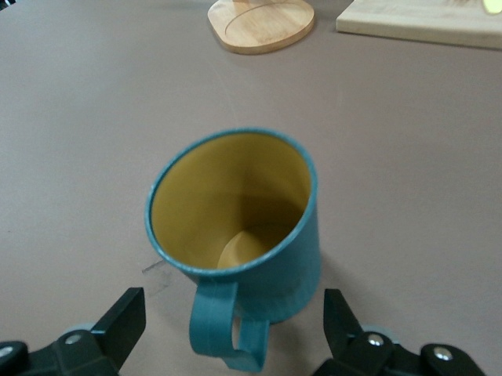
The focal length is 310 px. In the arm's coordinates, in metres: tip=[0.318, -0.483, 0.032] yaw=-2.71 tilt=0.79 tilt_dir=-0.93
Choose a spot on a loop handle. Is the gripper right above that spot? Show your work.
Loop handle: pixel (227, 332)
Where the gripper would land: (234, 306)
Offset right in the image ≈ 0.009 m (measured parallel to the ground, though from here the point appears left of the landing spot)
Offset up in the image ≈ -0.023 m
Image right, in the arm's axes = (cos(yaw), sin(yaw)) = (cos(-2.71), sin(-2.71)) = (-0.908, -0.418)
Image up, in the arm's axes = (-sin(yaw), cos(yaw)) = (0.418, -0.908)
Move = offset right × image right + offset up × image up = 0.009 × (-0.908, -0.418) + (-0.023) × (0.418, -0.908) = (-0.018, 0.017) m
Goal = tip + move = (0.318, -0.483) + (-0.018, 0.017) = (0.300, -0.466) m
Distance to move = √((-0.018)² + 0.017²) = 0.025 m
Lined up (within 0.02 m)? 0.025 ≥ 0.02, so no
